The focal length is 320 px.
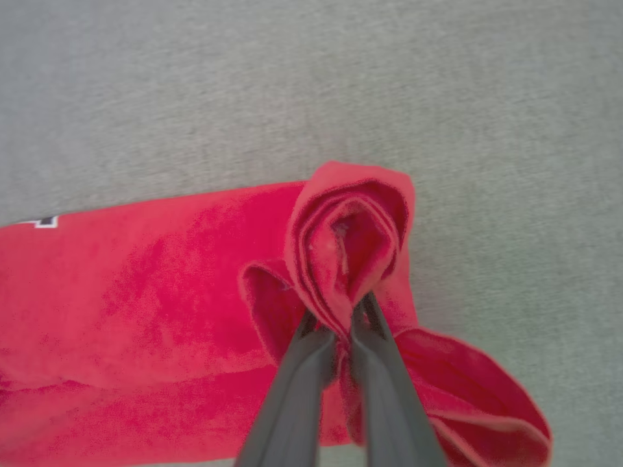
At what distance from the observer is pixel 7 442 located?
166 mm

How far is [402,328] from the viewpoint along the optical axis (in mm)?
132

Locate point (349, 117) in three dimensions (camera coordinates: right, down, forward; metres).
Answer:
(0.019, -0.056, 0.158)

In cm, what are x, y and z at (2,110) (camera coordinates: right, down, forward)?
(-18.3, -7.3, 20.2)

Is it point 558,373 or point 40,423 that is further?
point 40,423

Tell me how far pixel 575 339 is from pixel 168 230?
197mm

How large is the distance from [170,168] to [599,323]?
21.6 cm

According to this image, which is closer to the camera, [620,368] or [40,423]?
[620,368]

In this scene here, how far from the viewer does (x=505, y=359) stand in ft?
0.431

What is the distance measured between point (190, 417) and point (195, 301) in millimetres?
55

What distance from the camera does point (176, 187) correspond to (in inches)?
6.68

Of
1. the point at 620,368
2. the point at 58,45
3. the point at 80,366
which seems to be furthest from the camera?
the point at 58,45

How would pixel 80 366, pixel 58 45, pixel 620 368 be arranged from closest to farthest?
pixel 620 368 → pixel 80 366 → pixel 58 45

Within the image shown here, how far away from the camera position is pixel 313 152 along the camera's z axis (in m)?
0.158

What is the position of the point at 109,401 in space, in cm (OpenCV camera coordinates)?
(-10.1, 8.4, 16.0)

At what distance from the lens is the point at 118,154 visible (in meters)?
0.179

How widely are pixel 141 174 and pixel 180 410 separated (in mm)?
120

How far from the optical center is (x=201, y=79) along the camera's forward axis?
0.576ft

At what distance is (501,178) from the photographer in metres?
0.142

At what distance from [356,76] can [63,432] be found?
0.767 feet

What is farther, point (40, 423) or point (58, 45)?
point (58, 45)

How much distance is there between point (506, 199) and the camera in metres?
0.141

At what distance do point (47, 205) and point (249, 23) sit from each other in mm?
147
